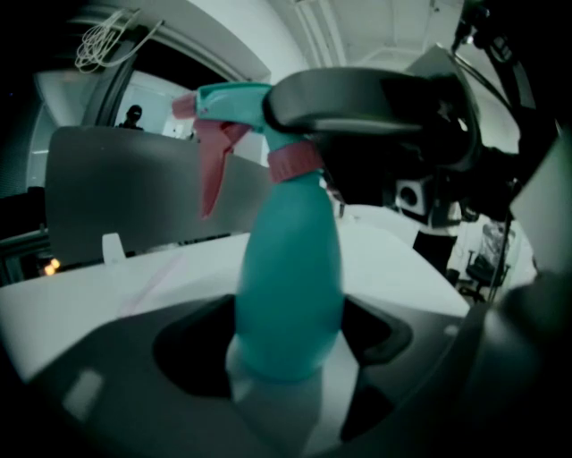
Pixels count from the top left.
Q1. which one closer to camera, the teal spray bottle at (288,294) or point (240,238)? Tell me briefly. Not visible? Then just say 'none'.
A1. Looks like the teal spray bottle at (288,294).

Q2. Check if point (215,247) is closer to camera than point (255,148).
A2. Yes.

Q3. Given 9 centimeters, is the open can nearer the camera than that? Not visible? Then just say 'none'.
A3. none

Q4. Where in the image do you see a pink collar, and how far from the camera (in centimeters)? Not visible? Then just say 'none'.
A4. (295,162), 6.5 centimeters

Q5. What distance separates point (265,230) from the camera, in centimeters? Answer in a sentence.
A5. I'd estimate 6.2 centimeters.

